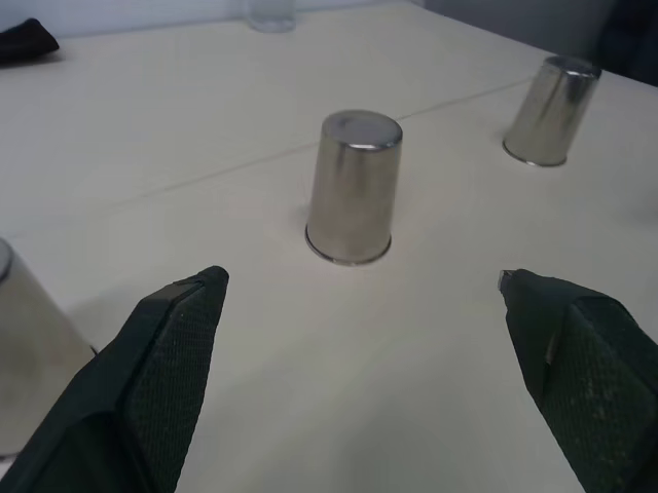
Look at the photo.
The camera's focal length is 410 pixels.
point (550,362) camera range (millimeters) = 77
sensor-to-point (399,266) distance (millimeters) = 262
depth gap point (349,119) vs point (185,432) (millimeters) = 162
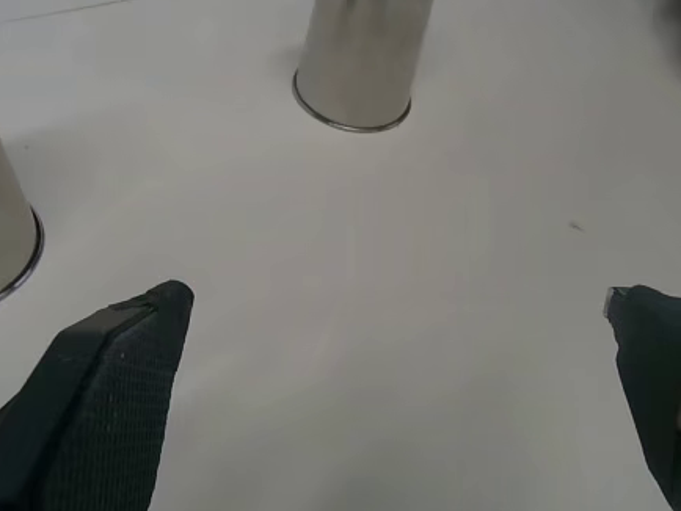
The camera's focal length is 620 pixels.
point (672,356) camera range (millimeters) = 79
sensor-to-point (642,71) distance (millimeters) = 366
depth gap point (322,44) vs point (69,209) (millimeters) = 37
